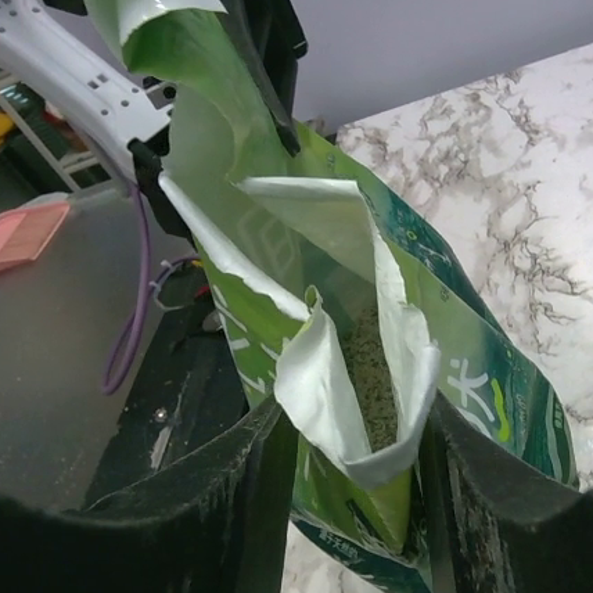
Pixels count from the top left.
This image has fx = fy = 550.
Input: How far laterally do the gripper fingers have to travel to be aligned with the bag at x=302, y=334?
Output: Left by 0.5 inches
